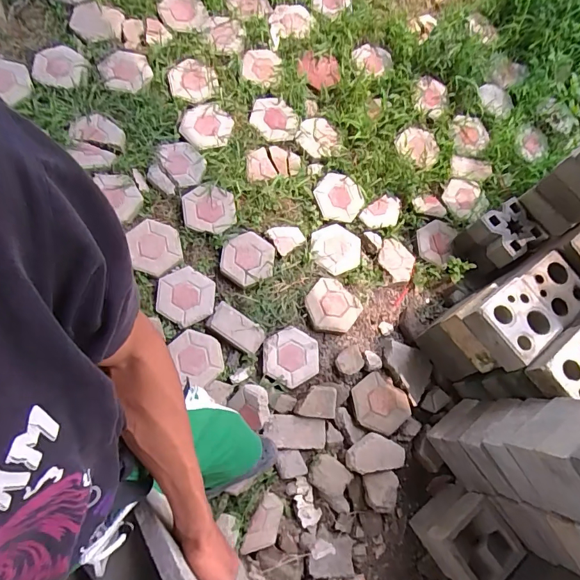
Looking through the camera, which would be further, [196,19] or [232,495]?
[196,19]

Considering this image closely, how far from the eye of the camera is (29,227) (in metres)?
0.160

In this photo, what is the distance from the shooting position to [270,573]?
1275 mm

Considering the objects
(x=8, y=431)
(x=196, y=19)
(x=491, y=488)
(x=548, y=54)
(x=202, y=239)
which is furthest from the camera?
(x=548, y=54)

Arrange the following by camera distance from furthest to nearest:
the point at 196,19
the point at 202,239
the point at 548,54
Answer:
the point at 548,54
the point at 196,19
the point at 202,239

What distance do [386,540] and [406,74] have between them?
1821 mm

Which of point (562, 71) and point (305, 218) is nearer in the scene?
point (305, 218)

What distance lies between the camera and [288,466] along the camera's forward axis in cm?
134.8

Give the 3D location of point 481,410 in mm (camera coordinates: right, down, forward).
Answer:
(606, 379, 1286)

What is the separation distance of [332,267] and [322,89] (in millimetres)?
788

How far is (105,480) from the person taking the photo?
343 millimetres

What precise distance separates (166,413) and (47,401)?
23.1 centimetres

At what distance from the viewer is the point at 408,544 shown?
1.340 metres

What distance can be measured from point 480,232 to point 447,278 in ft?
0.687

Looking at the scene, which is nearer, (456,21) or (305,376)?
(305,376)

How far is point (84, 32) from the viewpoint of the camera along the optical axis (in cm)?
152.8

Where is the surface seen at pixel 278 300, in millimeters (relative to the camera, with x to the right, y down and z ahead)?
(-43, 39, 1491)

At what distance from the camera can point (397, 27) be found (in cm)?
192.7

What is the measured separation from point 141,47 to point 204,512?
165.3 cm

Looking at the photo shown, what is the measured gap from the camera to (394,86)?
1.766 m

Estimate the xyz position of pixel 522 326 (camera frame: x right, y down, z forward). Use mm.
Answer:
(660, 103, 1158)

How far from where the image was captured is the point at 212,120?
5.215ft

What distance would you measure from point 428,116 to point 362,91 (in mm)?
306
